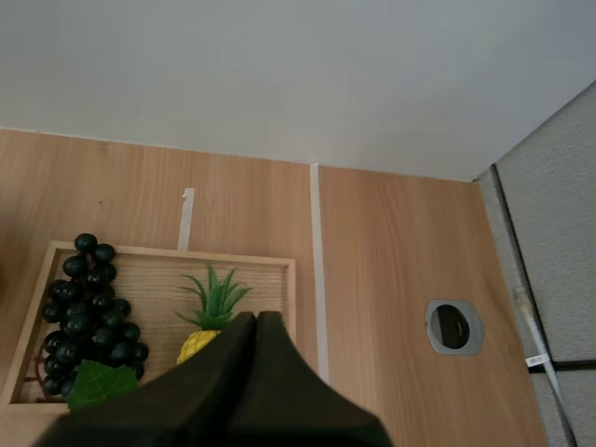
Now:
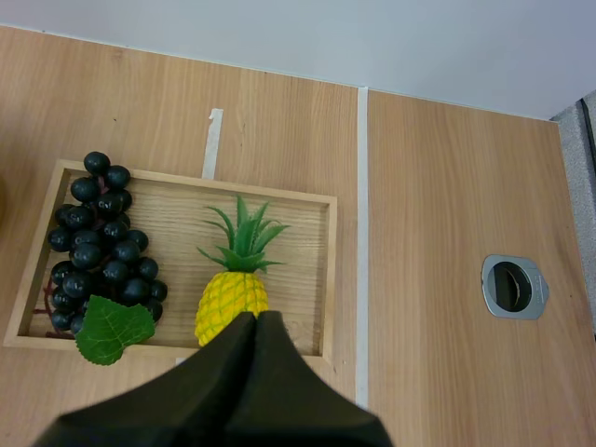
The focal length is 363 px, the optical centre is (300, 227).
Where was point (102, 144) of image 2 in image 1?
[89, 224]
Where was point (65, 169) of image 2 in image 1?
[57, 249]
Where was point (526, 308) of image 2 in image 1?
[466, 345]
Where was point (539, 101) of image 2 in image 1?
[460, 168]
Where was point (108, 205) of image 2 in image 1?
[96, 278]
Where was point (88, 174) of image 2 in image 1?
[78, 252]
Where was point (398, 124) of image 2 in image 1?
[345, 192]
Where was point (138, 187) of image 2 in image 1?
[121, 260]
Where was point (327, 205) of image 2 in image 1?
[286, 266]
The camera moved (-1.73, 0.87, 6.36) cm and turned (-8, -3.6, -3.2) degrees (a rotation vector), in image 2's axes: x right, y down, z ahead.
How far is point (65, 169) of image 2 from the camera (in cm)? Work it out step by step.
Match in image 1: (57, 249)
Lens distortion: small
Corrected for the turn = (57, 249) rotated by (8, 3.6, 3.2) degrees = (88, 186)
Disparity in x = 88 − 65 = 23 px
Pixels from centre = 88 − 300 = -212 px
Depth = (focal length × move right − pixels from centre × move ahead) / disparity = (363 × (-1.73) − (-212) × 6.36) / 23 = (-627.99 − (-1348.32)) / 23 = 720.33 / 23 = 31.3 cm
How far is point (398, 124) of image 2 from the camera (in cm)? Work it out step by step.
Match in image 1: (345, 192)
Lens distortion: small
Corrected for the turn = (345, 192) rotated by (8, 3.6, 3.2) degrees = (373, 143)
Disparity in x = 373 − 398 = -25 px
Pixels from centre = 373 − 300 = 73 px
Depth = (focal length × move right − pixels from centre × move ahead) / disparity = (363 × (-1.73) − 73 × 6.36) / (-25) = (-627.99 − 464.28) / (-25) = -1092.27 / (-25) = 43.7 cm
